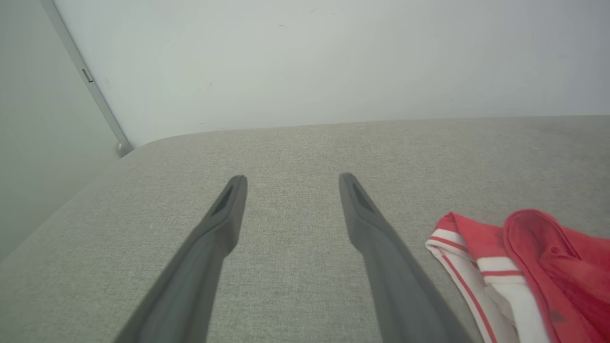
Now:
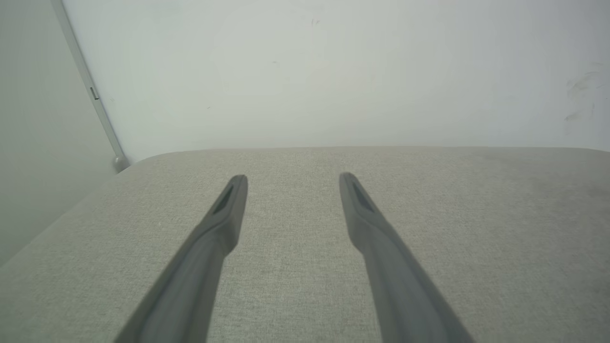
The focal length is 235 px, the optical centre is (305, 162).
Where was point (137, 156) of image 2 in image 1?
[140, 140]
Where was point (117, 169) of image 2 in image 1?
[120, 155]
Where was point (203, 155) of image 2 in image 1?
[205, 138]
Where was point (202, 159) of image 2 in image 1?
[204, 143]
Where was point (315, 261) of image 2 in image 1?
[344, 277]
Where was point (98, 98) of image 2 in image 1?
[92, 81]
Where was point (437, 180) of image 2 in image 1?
[489, 161]
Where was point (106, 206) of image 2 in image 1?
[95, 203]
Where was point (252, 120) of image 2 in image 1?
[259, 96]
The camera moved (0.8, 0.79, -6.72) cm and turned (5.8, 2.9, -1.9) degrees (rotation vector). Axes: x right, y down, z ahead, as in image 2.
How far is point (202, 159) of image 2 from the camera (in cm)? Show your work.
Match in image 1: (204, 143)
Lens distortion: small
Without the rotation = (204, 143) rotated by (-5.8, -2.9, 1.9) degrees = (190, 163)
Parallax in x = 190 − 202 = -12 px
Pixels from centre = 190 − 305 = -115 px
Depth = (focal length × move right − pixels from centre × move ahead) / parallax = (235 × 0.8 − (-115) × (-6.72)) / (-12) = (188 − 772.8) / (-12) = -584.8 / (-12) = 48.7 cm
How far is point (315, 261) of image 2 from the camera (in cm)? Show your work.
Match in image 1: (344, 277)
Lens distortion: small
Without the rotation = (344, 277) rotated by (-5.8, -2.9, 1.9) degrees = (329, 308)
Parallax in y = 308 − 261 = 47 px
Pixels from centre = 308 − 162 = 146 px
Depth = (focal length × move down − pixels from centre × move ahead) / parallax = (235 × 0.79 − 146 × (-6.72)) / 47 = (185.65 − (-981.12)) / 47 = 1166.77 / 47 = 24.8 cm
